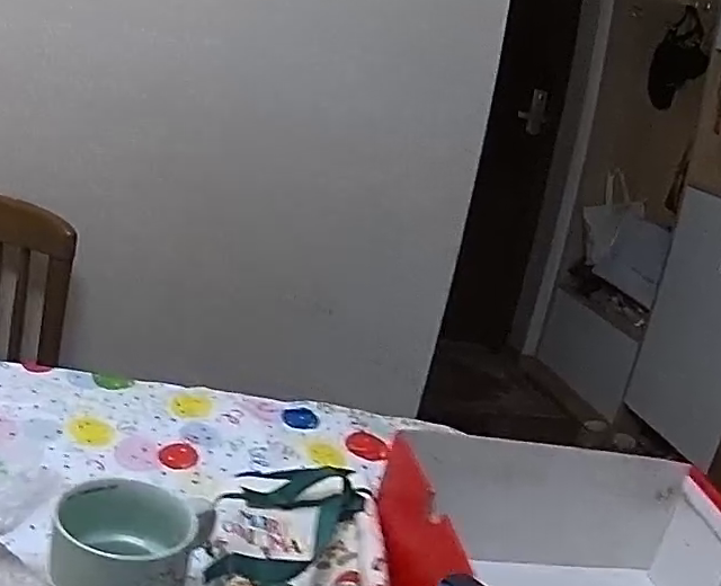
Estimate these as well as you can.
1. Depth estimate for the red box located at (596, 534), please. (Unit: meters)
About 0.68 m from the camera.
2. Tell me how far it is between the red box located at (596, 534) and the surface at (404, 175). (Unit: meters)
It comes to 0.99 m.
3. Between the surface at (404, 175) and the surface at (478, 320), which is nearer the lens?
The surface at (404, 175) sits closer.
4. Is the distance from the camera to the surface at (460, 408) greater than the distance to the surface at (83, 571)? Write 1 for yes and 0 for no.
1
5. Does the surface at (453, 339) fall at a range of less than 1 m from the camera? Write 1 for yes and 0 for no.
0
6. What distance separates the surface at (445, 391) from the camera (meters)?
It's 3.06 m away.
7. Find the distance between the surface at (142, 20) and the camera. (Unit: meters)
1.34 m from the camera.
